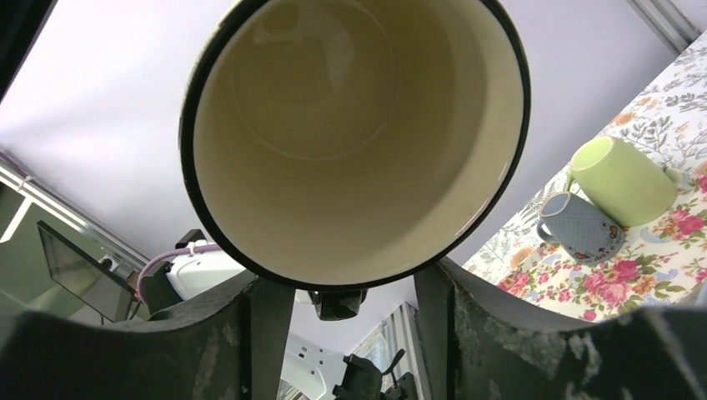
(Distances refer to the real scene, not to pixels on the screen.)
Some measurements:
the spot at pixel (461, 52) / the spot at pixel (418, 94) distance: 27mm
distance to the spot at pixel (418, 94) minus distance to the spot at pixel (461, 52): 25mm
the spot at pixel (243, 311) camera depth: 82mm
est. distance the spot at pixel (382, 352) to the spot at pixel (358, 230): 720mm
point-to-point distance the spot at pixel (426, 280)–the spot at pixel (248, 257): 59mm
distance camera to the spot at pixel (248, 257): 90mm
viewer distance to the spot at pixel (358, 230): 118mm
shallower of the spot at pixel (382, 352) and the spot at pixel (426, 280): The spot at pixel (426, 280)
